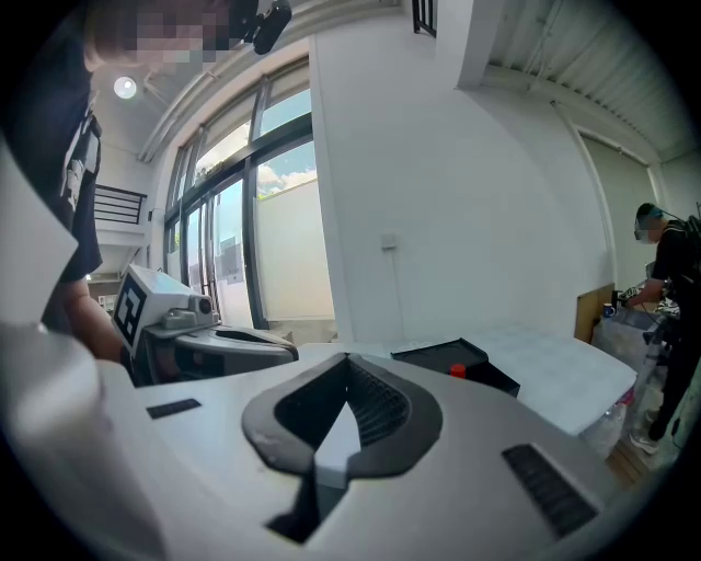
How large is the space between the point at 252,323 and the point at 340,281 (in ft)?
4.288

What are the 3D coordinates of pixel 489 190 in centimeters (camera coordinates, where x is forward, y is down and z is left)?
(75.5, -52.4, -83.5)

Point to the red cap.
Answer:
(458,371)

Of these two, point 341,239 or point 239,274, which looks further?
point 239,274

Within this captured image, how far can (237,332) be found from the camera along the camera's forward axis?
16.1 cm

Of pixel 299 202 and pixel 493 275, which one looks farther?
pixel 299 202

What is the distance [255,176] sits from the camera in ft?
5.375

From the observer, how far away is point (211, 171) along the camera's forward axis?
5.649 feet

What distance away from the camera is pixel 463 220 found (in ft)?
2.663

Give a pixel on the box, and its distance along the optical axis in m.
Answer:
(439,355), 0.430 m

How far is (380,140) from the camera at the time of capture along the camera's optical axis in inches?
35.85

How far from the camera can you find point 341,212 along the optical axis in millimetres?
995

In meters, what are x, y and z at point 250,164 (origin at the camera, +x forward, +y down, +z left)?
(1.565, -1.332, 1.193)

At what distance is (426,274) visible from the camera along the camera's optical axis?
881 mm

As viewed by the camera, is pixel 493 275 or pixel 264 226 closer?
pixel 493 275

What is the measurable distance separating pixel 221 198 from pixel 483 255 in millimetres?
2884

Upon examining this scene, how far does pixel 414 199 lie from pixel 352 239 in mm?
440

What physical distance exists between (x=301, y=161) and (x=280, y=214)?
23.85 inches

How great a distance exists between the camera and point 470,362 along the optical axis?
14.02 inches
